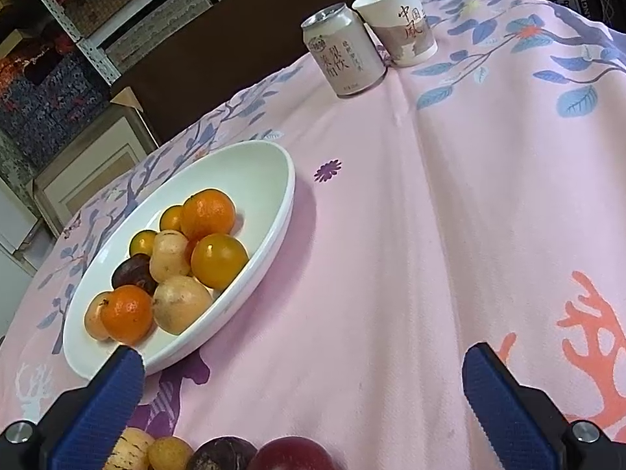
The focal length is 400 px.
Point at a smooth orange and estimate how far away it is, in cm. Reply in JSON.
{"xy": [206, 213], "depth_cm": 30.3}
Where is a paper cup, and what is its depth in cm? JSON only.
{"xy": [394, 11], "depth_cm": 34.4}
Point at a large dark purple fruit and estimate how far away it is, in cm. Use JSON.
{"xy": [217, 468], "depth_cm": 16.3}
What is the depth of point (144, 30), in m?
1.091
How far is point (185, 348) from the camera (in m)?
0.226
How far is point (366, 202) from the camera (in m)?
0.271
